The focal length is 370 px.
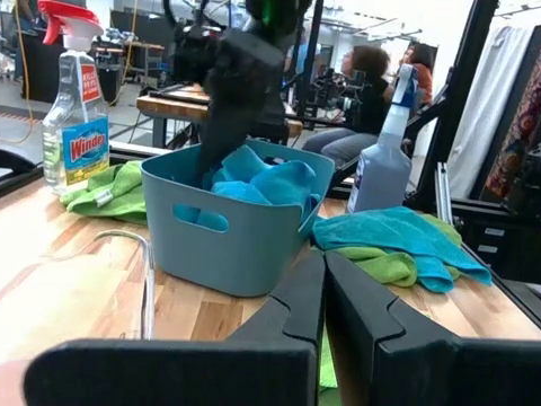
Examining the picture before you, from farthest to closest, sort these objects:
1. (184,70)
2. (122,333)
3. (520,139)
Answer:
(520,139) → (184,70) → (122,333)

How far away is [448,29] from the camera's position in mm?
4523

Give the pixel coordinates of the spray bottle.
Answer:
(77, 118)

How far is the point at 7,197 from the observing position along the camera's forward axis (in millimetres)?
554

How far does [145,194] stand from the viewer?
0.391m

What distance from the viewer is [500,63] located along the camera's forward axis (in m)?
3.205

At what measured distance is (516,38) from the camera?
10.150 ft

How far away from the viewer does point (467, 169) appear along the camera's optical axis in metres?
3.426

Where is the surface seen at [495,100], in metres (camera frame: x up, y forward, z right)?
(0.944, 3.234, 2.081)

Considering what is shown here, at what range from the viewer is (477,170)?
336.8cm

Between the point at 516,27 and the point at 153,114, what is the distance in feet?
10.734

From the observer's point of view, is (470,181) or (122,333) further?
(470,181)

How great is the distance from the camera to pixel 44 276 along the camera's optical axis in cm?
40.2

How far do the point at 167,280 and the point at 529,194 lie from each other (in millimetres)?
787

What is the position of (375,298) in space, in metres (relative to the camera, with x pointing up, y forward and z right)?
(-0.019, 0.073, 0.021)

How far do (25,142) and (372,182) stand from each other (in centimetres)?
386.3

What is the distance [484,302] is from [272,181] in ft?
1.074

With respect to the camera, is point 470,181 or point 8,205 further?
point 470,181

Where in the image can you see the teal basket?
(225, 230)
